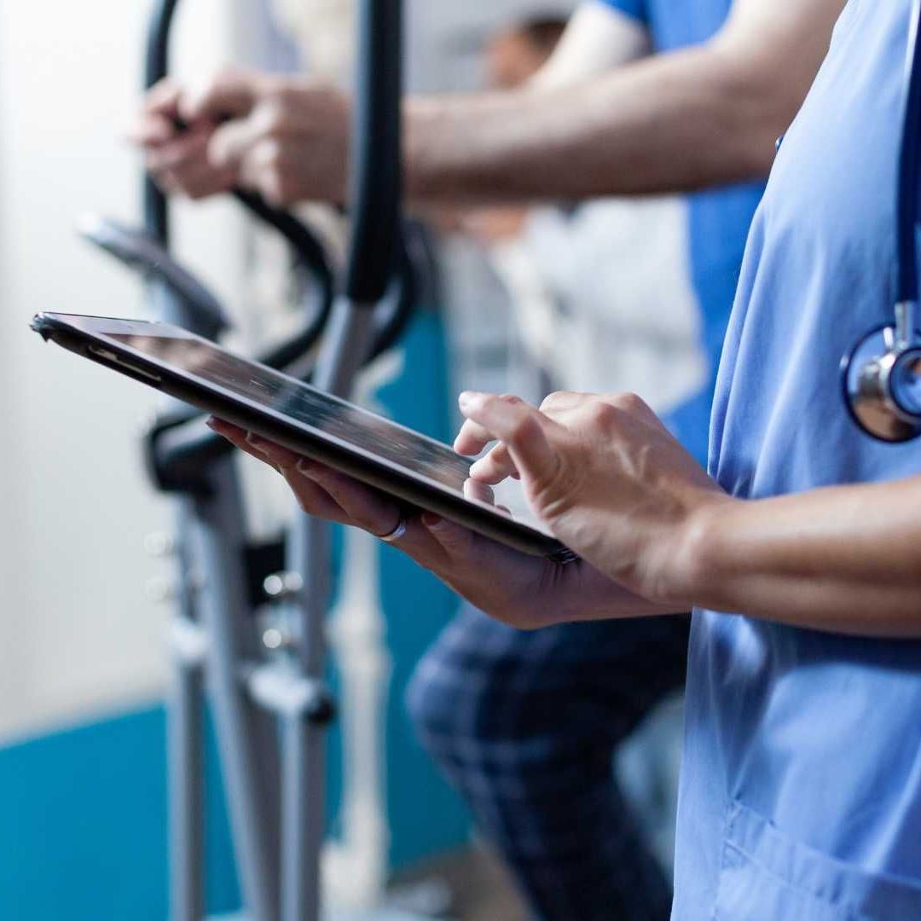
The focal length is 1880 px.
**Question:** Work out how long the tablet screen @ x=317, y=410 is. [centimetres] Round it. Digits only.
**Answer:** 21

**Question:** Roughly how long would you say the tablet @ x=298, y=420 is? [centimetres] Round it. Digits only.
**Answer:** 23

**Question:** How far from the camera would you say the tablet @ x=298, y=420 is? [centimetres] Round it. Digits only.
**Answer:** 72

